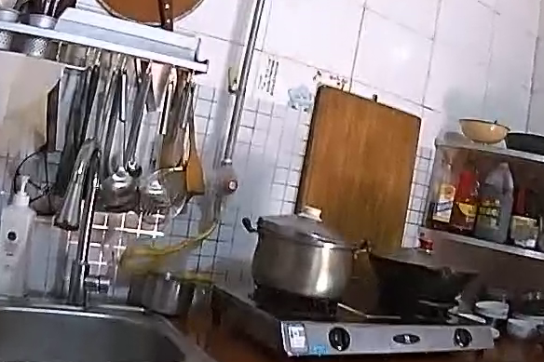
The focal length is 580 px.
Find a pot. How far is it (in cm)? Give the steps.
Position in the image: (301, 255)
Edge pixels: (252, 265), (354, 248)
Size in pixels = √((354 - 252)² + (265 - 248)²) = 103 px
Physical size ≈ 24.1 cm
Distance = focal length · physical size / size in pixels = 580 · 24.1 / 103 = 135.7 cm
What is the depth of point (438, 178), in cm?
201.6
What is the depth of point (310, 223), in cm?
133.3
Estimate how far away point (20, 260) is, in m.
1.236
